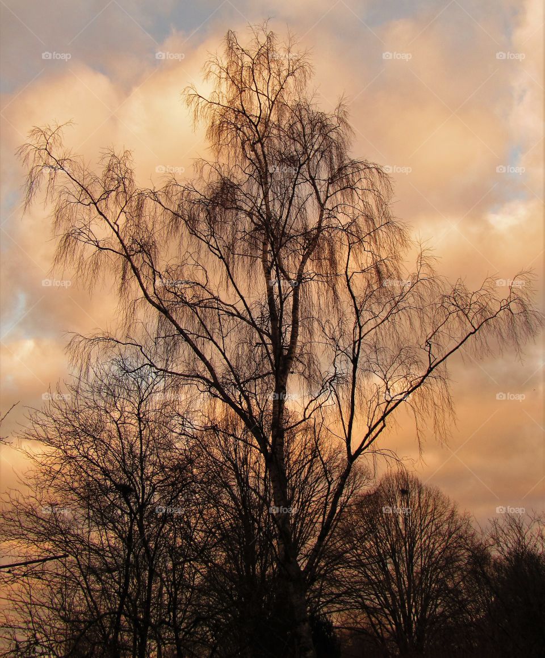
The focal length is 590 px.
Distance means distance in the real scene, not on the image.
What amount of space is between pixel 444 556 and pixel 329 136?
23.2 meters

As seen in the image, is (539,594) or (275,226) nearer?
(275,226)

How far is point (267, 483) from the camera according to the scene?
9.00m

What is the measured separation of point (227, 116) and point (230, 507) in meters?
6.84

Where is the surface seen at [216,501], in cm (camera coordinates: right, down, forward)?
(-78, 237, 816)

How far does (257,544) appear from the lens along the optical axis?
8.85 m

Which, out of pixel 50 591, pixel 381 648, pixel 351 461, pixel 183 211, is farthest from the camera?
pixel 381 648

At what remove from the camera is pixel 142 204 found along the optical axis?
31.1 feet

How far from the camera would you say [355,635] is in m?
12.8

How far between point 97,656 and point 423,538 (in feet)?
71.2

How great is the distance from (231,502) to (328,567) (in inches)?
69.1

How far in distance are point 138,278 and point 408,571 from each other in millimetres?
23638

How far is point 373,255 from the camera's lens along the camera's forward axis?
930 cm

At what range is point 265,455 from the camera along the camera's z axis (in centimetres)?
818

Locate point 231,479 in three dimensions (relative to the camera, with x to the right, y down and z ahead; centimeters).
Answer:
(-64, 234, 922)

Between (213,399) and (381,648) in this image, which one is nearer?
(213,399)

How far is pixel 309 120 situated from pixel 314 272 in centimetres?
300

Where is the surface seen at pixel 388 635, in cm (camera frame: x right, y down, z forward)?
(563, 1491, 2892)

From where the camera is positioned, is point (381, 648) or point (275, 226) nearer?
point (275, 226)

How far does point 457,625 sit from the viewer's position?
19875 mm

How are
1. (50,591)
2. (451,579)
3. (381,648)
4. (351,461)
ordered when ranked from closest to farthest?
(351,461) → (50,591) → (381,648) → (451,579)

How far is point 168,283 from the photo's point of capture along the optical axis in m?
8.88

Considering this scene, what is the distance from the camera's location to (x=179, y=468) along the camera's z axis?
9117 mm
